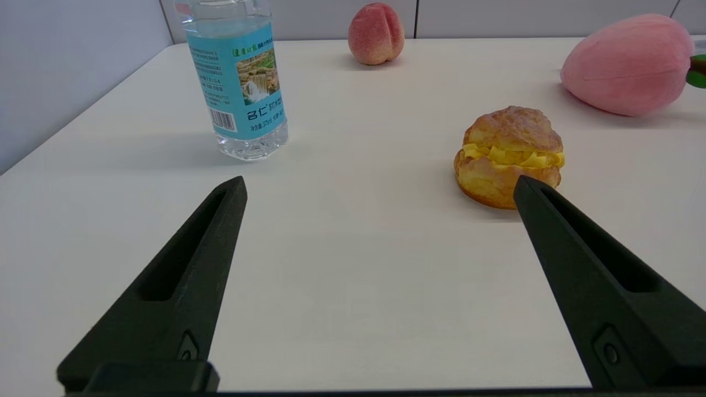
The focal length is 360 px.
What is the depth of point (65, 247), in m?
0.24
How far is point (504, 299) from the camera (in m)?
0.21
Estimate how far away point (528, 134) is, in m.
0.24
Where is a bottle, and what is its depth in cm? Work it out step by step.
Position in the image: (238, 83)
Endpoints: (199, 82), (277, 71)
Apparent span = sqrt((277 - 199)^2 + (82 - 71)^2) = 79 px
Physical span: about 6.2 cm
Distance from the camera = focal length * physical span / apparent span = 360 * 6.2 / 79 = 28.3 cm
